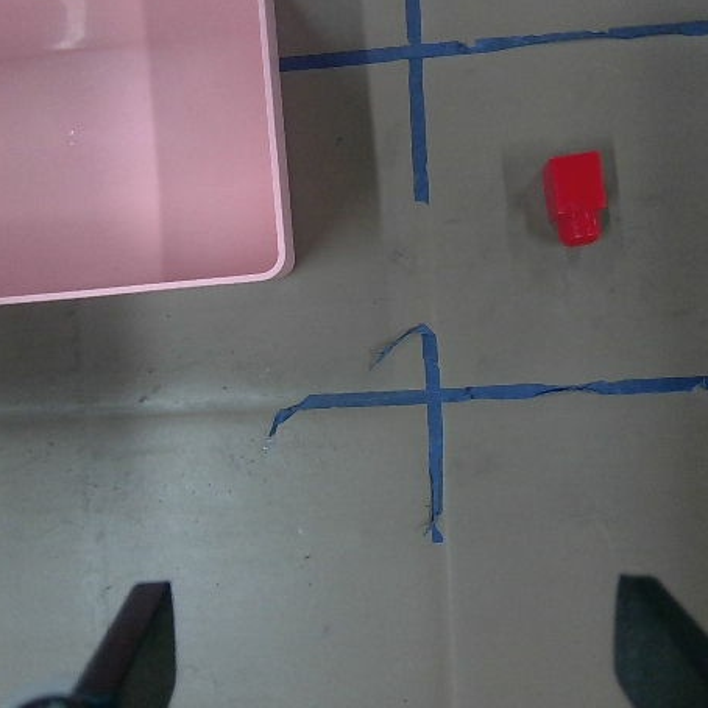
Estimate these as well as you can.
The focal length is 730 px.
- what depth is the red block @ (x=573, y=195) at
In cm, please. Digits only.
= 46.0
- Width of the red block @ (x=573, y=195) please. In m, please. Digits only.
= 0.036
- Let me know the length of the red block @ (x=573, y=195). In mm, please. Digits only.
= 58
